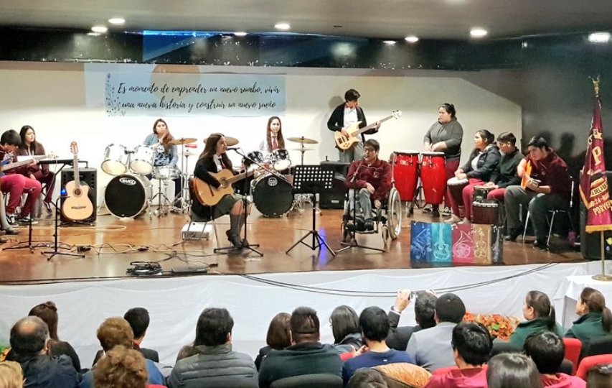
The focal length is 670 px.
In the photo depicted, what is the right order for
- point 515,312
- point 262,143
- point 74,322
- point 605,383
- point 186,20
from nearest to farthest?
point 605,383 → point 74,322 → point 515,312 → point 186,20 → point 262,143

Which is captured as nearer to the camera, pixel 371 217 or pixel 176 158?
pixel 371 217

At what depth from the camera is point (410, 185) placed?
9055 mm

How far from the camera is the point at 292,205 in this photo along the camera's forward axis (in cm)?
880

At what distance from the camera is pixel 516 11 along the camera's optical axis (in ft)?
23.5

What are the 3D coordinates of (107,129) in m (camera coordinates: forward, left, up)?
(9.82, 2.92, 0.94)

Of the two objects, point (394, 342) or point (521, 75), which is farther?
point (521, 75)

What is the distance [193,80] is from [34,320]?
24.0 feet

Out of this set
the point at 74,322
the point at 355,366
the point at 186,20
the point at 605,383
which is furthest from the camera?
the point at 186,20

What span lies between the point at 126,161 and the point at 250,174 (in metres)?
2.99

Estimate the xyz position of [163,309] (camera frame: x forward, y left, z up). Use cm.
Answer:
(561, 119, -97)

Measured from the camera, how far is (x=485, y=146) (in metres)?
8.40

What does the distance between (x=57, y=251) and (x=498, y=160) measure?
5.09 meters

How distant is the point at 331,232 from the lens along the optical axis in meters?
7.80

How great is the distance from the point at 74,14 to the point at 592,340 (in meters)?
6.64

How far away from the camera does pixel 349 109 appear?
9.80 meters

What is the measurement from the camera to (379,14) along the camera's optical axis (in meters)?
7.62

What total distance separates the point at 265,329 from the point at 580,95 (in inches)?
194

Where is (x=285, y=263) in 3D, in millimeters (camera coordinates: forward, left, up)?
(6195, 193, -643)

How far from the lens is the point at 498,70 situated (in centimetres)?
1071

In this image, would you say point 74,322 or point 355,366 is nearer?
point 355,366

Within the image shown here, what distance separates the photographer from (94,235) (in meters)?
7.57

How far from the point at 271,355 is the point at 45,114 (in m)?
7.57
